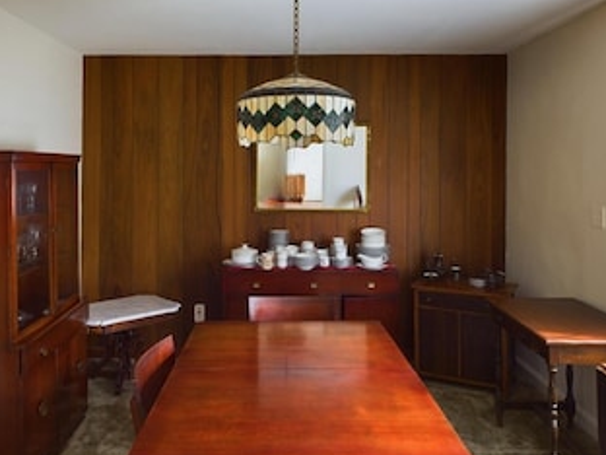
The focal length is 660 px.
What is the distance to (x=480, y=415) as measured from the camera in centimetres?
392

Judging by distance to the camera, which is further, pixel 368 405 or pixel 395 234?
pixel 395 234

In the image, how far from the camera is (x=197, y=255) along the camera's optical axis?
5.04 meters

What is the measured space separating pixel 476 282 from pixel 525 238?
53 centimetres

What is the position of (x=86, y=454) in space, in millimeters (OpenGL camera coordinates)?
(-1124, -1173, -3290)

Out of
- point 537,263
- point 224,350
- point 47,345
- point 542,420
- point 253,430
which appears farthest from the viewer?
point 537,263

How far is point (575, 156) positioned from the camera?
4.00m

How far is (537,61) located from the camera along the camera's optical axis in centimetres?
460

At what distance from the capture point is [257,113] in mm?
2588

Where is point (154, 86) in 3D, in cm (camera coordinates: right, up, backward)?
(-113, 105, -505)

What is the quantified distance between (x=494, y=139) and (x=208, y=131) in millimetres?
2150

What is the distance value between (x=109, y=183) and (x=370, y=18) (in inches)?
90.7

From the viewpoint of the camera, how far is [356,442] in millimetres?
1671

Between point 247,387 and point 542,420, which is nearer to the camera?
point 247,387

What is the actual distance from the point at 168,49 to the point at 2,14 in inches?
52.8

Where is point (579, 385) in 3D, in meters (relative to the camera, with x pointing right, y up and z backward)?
(1.56, -0.90, -3.75)

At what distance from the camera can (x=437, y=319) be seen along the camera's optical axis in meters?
4.57

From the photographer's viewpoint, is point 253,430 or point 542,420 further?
point 542,420

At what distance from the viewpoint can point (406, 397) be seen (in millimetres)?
2021

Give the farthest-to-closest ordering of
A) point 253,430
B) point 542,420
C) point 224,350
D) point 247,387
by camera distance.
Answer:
point 542,420
point 224,350
point 247,387
point 253,430

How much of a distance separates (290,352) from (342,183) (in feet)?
8.80

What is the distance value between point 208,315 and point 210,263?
16.0 inches

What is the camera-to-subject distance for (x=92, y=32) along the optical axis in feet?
13.9
